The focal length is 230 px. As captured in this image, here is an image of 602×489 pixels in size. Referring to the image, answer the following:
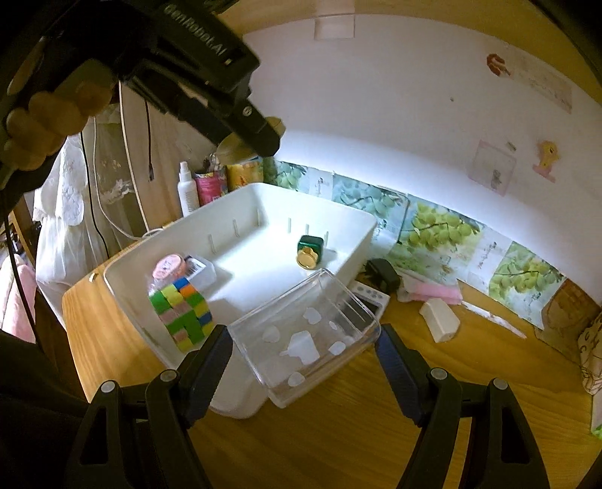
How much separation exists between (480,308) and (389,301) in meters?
0.173

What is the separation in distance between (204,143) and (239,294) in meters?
0.359

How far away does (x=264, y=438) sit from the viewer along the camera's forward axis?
0.568ft

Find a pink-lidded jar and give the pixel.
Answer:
[169, 265]

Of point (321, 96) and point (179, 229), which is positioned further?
point (321, 96)

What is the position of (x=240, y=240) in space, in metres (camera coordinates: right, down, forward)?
(-0.118, -0.047, 0.411)

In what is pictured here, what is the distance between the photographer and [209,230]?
358 mm

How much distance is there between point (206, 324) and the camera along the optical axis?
0.249m

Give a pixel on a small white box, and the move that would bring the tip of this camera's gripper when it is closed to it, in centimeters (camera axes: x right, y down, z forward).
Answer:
(201, 269), offset (-14.3, -3.2, 17.0)

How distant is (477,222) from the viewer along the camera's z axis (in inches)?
12.29

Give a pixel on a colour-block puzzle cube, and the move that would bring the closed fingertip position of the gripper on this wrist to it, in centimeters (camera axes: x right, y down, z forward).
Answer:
(181,312), offset (-13.1, 1.2, 8.7)

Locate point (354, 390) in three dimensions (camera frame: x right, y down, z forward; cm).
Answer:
(5.2, 13.1, 21.7)

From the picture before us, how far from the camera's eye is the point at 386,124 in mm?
324

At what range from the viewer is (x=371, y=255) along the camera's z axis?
0.392 m

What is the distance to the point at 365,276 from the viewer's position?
1.144 feet

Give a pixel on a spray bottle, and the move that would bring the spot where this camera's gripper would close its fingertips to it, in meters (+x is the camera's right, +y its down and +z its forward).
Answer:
(186, 190), offset (-0.245, -0.193, 0.290)

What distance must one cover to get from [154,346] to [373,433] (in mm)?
216

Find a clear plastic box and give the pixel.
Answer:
[301,331]

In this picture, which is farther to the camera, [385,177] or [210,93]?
[385,177]

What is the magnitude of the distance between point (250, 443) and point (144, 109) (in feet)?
1.746

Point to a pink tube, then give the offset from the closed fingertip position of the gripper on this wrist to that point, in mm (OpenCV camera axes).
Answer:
(433, 292), offset (185, 1, 171)

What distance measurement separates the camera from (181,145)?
0.390m

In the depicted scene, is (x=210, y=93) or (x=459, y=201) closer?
(x=210, y=93)
